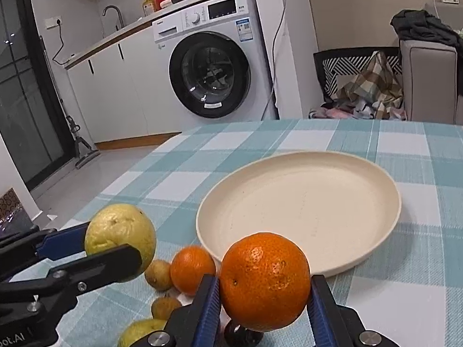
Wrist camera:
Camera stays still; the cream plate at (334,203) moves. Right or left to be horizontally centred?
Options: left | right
left
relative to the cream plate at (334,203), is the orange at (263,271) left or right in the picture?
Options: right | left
left
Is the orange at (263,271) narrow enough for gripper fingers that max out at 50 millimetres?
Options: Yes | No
Yes
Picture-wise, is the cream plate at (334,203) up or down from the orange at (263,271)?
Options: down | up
up
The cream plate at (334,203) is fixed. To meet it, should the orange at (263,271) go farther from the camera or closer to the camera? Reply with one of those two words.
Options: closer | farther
farther
